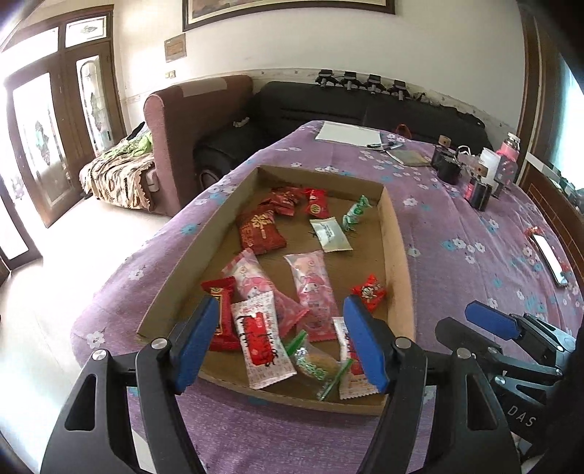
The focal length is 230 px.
Q1. Find the shallow cardboard tray and give the pixel.
A1. x=397, y=233

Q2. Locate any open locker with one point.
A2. Not in this picture

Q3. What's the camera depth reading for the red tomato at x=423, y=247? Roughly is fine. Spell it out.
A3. Can't see any red tomato

Q4. What distance is the green twisted candy at x=356, y=213 from the camera at? Roughly is fine. Spell it out.
A4. Twenty-nine centimetres

Q5. Where in the image can you see a white sachet?
A5. x=330, y=235

